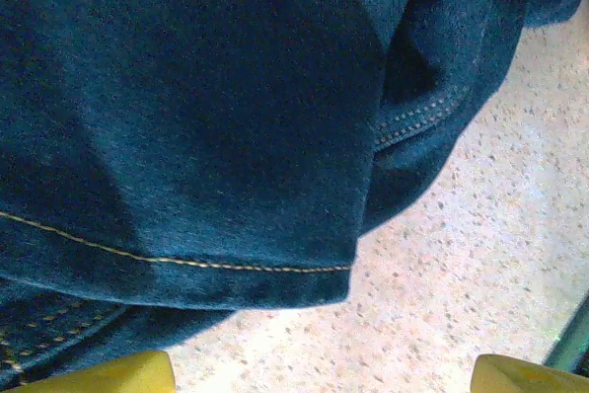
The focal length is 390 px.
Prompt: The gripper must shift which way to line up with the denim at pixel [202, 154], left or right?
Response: From what I can see, left.

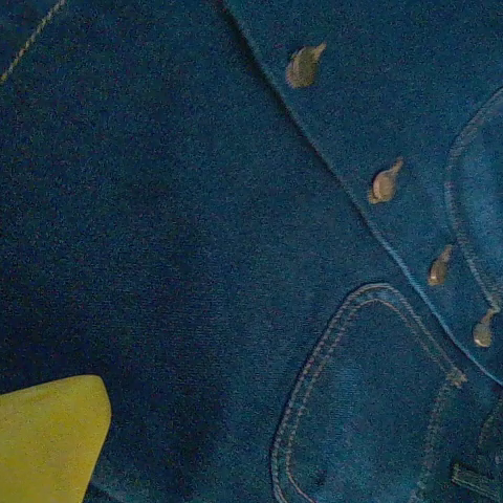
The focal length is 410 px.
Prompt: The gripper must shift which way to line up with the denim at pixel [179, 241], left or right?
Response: From what I can see, left.

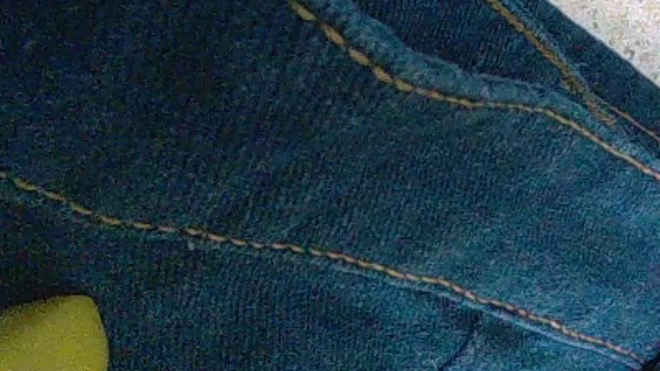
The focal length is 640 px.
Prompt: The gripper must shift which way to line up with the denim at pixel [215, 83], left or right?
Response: From what I can see, left.

